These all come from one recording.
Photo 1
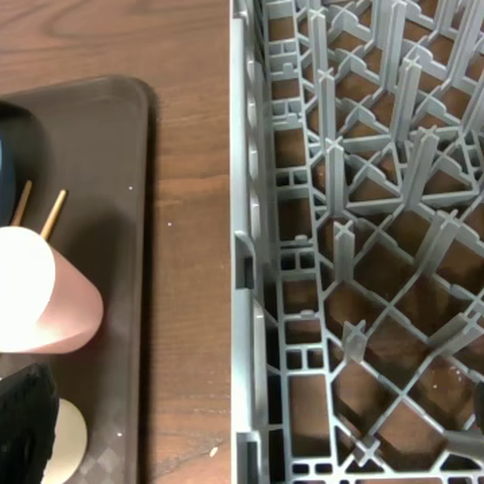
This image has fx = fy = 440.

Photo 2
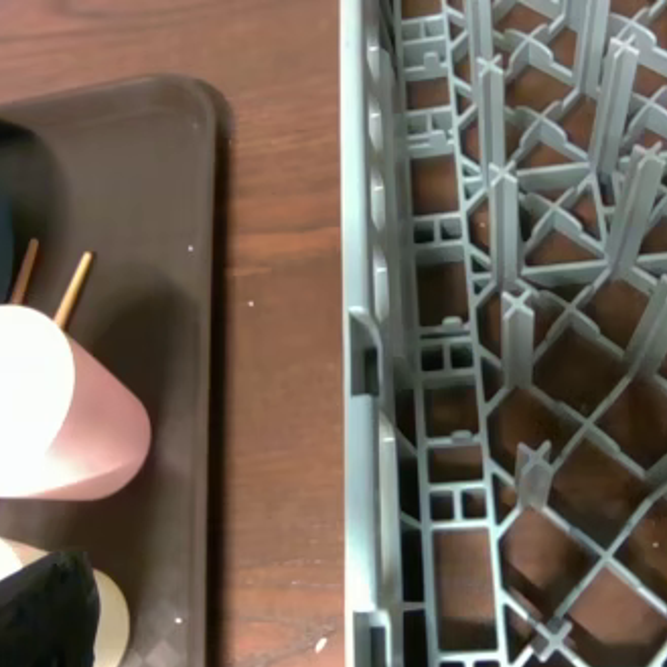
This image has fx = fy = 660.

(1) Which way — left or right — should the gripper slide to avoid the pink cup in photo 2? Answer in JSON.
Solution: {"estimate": "right"}
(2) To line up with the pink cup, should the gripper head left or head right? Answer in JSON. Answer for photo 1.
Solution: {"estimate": "left"}
